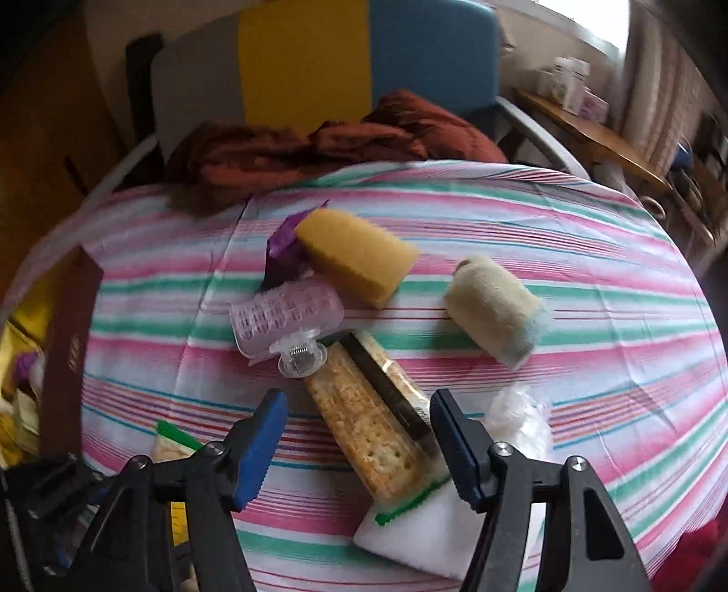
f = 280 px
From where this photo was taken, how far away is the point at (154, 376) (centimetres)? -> 16.7 cm or so.
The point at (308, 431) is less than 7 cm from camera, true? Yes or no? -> No
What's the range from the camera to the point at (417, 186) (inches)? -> Maybe 10.7 in.
